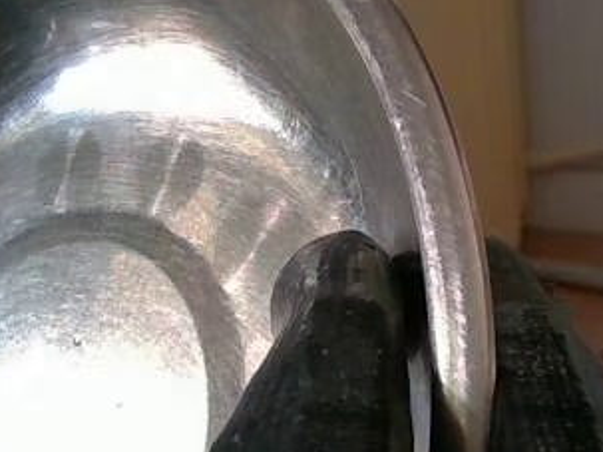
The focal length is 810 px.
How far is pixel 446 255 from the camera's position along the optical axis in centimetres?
7.3

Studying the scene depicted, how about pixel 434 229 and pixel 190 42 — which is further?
pixel 190 42

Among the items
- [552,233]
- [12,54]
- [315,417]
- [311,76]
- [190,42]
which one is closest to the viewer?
[315,417]

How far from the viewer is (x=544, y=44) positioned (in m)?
0.406

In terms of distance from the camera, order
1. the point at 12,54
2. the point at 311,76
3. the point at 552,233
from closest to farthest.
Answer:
the point at 311,76
the point at 12,54
the point at 552,233

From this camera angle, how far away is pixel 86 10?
15.1 centimetres

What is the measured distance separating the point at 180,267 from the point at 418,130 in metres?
0.068

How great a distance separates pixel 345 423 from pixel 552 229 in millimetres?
399

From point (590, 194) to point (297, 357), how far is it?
0.385 m

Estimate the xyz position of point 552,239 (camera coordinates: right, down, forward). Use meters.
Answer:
(0.136, 0.007, 0.422)

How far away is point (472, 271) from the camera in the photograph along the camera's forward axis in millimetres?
72

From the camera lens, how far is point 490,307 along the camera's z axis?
7.1cm

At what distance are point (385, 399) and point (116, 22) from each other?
109 millimetres

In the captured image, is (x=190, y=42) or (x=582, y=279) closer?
(x=190, y=42)

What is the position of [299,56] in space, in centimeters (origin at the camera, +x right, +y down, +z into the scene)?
(0.0, -2.5, 11.9)

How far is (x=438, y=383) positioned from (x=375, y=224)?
0.134 feet

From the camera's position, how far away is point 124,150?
0.153 meters

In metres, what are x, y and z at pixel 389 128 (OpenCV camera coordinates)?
(0.010, -0.011, 0.091)

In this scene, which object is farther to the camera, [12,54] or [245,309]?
[12,54]

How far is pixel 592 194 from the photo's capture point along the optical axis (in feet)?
1.369

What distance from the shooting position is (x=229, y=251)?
132 millimetres

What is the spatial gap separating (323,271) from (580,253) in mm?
354

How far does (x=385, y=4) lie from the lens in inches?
3.53
